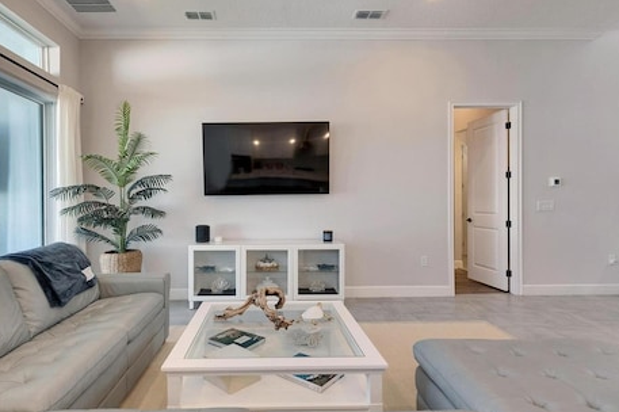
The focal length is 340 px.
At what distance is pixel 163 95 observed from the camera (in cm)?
373

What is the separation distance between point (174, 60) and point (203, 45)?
0.38 m

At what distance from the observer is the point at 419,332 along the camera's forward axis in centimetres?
308

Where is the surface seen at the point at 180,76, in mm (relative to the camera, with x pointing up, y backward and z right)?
(1469, -3745, -1477)

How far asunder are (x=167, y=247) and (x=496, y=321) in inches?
134

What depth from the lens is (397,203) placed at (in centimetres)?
414

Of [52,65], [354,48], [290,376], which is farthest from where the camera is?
[354,48]

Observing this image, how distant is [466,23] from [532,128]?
143 cm

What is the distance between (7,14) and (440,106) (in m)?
4.33

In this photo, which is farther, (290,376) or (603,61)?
(603,61)

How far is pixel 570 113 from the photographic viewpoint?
4.34 metres

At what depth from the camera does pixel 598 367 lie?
1628 millimetres

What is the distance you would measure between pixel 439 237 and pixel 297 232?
5.40ft

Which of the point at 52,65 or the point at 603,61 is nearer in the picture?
the point at 52,65

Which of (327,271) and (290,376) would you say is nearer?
(290,376)

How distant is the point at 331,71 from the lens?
13.1 feet

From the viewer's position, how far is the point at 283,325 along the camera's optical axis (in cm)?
203

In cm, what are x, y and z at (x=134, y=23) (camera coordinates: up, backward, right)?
(195, -347, -189)

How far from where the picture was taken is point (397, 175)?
413 centimetres

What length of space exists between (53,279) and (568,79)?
17.9 feet

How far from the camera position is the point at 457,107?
4230 millimetres

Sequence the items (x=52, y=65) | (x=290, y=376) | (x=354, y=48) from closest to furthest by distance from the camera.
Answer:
(x=290, y=376)
(x=52, y=65)
(x=354, y=48)

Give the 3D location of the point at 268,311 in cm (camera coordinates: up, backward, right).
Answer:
(-62, -205, -26)
